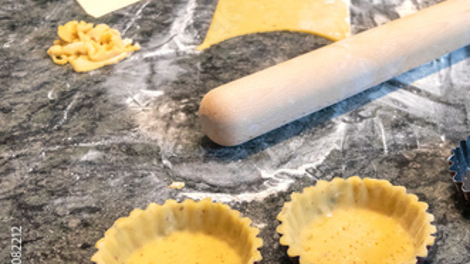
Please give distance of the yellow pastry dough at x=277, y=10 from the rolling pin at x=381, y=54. 15.3 centimeters
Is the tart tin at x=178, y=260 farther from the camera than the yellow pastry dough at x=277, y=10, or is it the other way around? the yellow pastry dough
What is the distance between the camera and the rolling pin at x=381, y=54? 78.7 centimeters
